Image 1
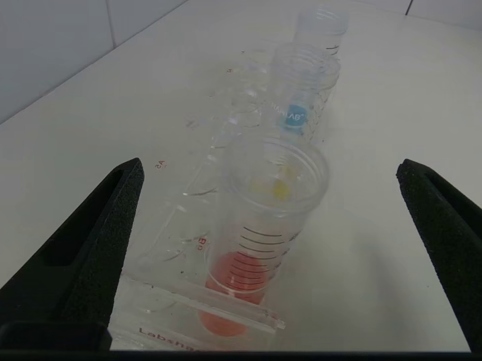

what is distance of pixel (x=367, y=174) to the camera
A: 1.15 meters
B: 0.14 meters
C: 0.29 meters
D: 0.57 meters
C
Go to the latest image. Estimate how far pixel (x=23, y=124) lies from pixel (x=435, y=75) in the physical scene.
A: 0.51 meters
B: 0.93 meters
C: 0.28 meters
A
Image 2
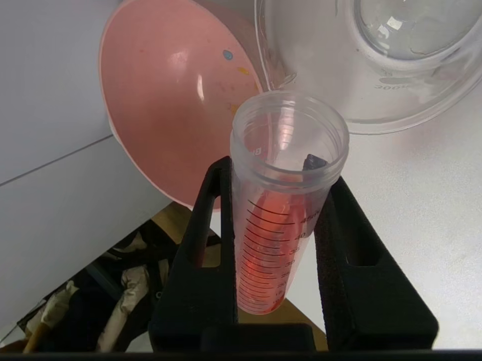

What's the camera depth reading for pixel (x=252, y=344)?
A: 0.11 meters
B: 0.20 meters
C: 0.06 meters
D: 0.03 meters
C
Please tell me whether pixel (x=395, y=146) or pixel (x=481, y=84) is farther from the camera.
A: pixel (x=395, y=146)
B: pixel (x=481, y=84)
A
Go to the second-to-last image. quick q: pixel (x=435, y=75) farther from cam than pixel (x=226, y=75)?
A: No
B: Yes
B
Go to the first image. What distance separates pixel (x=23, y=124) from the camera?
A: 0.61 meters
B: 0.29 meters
B
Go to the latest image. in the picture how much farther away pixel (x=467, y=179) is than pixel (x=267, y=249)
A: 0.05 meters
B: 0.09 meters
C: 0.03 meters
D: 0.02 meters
B
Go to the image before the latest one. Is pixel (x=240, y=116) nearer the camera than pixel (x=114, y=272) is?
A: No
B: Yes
A
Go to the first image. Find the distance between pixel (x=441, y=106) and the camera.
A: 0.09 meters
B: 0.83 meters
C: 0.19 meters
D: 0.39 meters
D
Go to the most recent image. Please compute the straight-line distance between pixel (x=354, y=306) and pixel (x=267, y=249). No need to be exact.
0.05 meters
